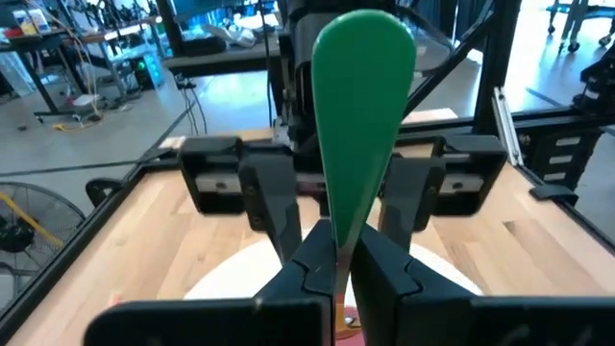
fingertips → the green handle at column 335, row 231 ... 2.8 cm
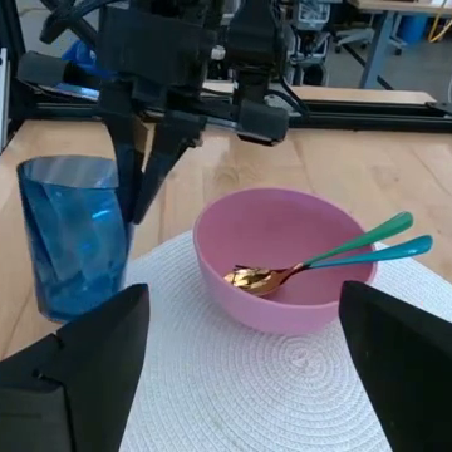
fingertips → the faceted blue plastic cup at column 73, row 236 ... 18.4 cm
